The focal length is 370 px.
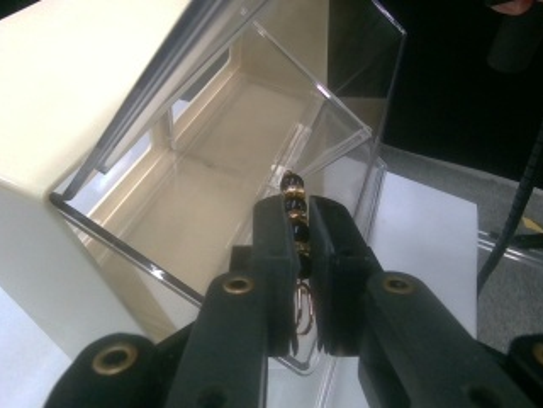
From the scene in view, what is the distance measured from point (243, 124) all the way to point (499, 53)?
17.9 centimetres

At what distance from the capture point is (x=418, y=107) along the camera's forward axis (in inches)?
47.80

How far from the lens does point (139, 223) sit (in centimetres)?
22.1

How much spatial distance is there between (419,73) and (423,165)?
1.531ft

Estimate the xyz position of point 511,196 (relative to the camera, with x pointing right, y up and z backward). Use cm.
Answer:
(94.7, 3.0, -147.2)

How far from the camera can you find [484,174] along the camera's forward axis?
1.517m

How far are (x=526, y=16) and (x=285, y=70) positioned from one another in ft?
0.578

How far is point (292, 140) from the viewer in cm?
29.0

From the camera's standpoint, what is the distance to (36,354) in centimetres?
28.2

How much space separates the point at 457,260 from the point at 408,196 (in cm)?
9.2

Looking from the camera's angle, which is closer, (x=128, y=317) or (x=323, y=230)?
(x=323, y=230)

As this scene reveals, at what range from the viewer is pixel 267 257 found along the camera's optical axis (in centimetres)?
7.7

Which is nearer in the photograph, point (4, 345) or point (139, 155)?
point (139, 155)

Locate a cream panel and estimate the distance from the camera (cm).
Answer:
(29, 94), 10.0 cm

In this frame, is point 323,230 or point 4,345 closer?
point 323,230

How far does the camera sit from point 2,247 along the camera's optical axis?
0.119 metres

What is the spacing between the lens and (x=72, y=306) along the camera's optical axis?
0.141 metres

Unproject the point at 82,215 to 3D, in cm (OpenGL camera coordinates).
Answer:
(-4.9, -0.3, -9.3)
